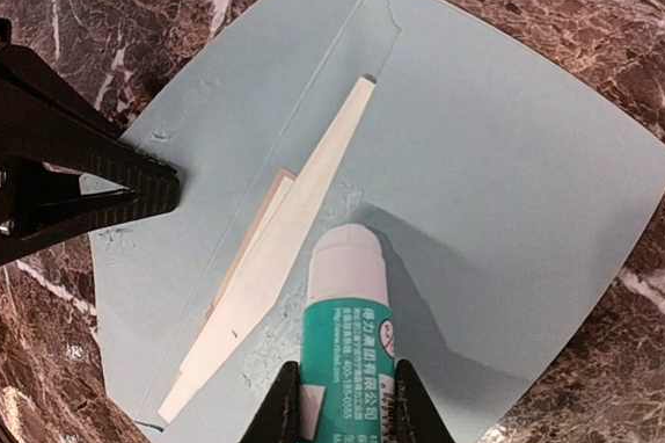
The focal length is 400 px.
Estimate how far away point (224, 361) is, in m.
0.132
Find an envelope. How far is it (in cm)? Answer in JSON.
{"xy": [509, 189], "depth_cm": 10.5}
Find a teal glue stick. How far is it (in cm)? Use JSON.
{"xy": [346, 413], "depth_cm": 6.9}
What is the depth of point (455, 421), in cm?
10.7
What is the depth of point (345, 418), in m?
0.067
